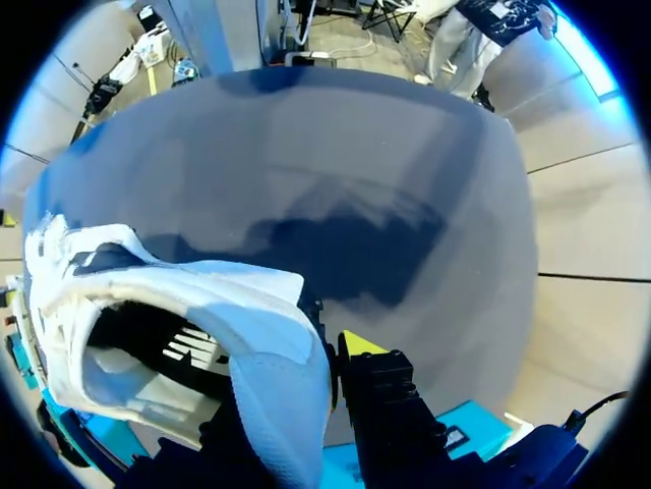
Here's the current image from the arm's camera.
Tell me the distance between the surface at (x=452, y=95) and the surface at (x=435, y=170). Answer: 9 inches
What's the depth of the surface at (x=389, y=340) in this frame? Answer: 11 inches
Please estimate how far the surface at (x=453, y=369) lies from the surface at (x=269, y=185). Answer: 16 inches
At what distance from the camera does the surface at (x=452, y=95) appear? Answer: 12 inches
How far from the camera would you say the surface at (x=453, y=369) is? Answer: 11 inches
What's the depth to the surface at (x=435, y=170)? Answer: 11 inches
Give the depth of the surface at (x=252, y=195) relative to the camera. Answer: 10 inches
Find the depth of the surface at (x=269, y=185). Answer: 10 inches
